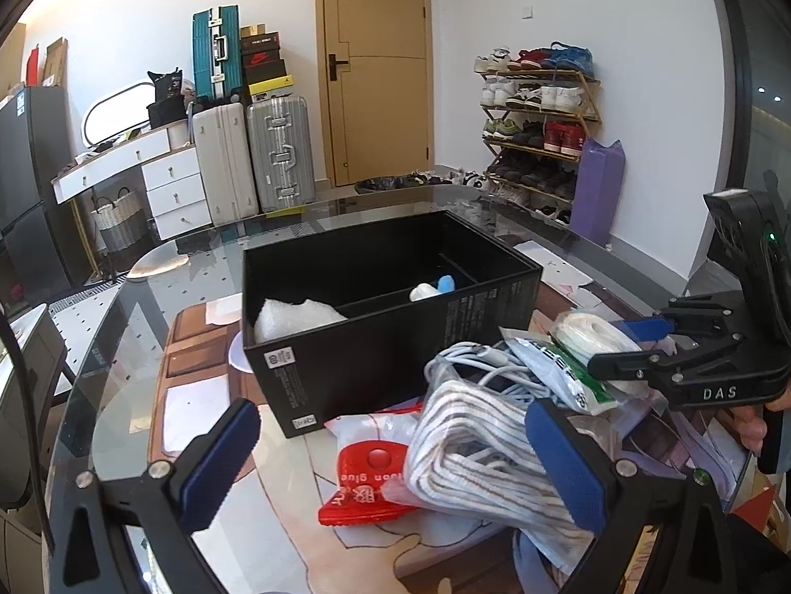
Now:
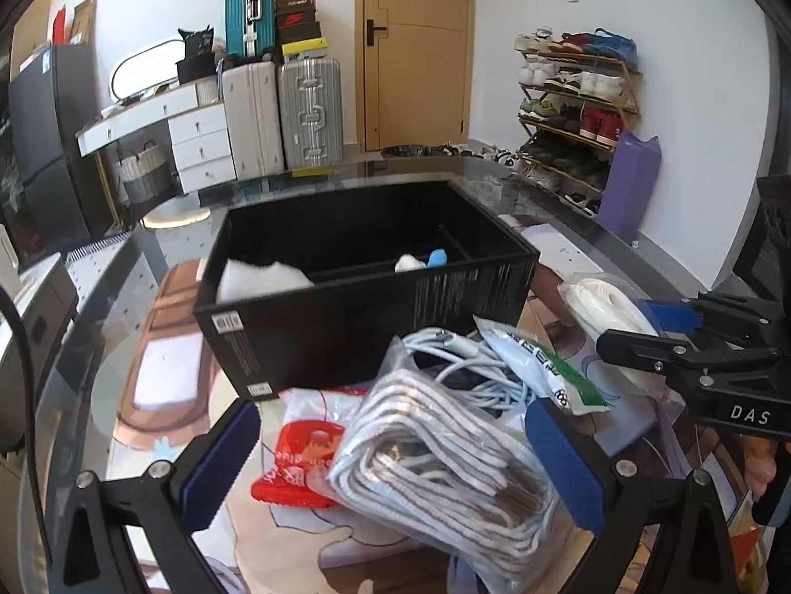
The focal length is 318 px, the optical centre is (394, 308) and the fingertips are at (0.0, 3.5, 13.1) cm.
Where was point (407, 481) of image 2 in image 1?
[478, 472]
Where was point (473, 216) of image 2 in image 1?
[476, 241]
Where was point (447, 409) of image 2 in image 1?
[498, 407]
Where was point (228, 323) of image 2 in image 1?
[280, 358]
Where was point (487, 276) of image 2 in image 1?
[503, 293]
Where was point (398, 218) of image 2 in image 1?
[404, 250]
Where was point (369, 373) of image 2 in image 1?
[405, 393]
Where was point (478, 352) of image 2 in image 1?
[507, 360]
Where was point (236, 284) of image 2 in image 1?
[280, 322]
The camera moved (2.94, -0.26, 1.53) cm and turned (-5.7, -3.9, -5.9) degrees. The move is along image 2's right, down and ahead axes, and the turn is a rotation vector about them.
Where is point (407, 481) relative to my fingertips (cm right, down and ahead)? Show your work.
Match in image 1: (478, 472)
Lens distortion: too large to triangulate
Depth ~ 9.8 cm
Right of the camera ~ 0.5 cm
Down from the camera ~ 6.0 cm
Offset = (right, down, depth) - fingertips = (0.5, 6.0, 9.8) - (0.0, 3.5, 13.1) = (0.5, 2.5, -3.3) cm
Between the fingers? maybe
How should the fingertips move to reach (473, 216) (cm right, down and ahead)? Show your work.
Match in image 1: (476, 241)
Lens distortion: small
Corrected for the turn = (476, 241) rotated by (5.7, 3.9, 5.9) degrees = (510, 216)
Parallax in x = 510 - 473 = 37 px
Pixels from centre = 510 - 394 = 116 px
Depth = (focal length * move right - pixels from centre * move ahead) / parallax = (318 * 2.94 - 116 * 1.53) / 37 = (934.92 - 177.48) / 37 = 757.44 / 37 = 20.5 cm
Right of the camera ~ 5.4 cm
Down from the camera ~ -6.3 cm
Offset = (right, down, depth) - fingertips = (5.4, -6.3, 20.5) - (0.0, 3.5, 13.1) = (5.4, -9.8, 7.4) cm
Between the fingers? no
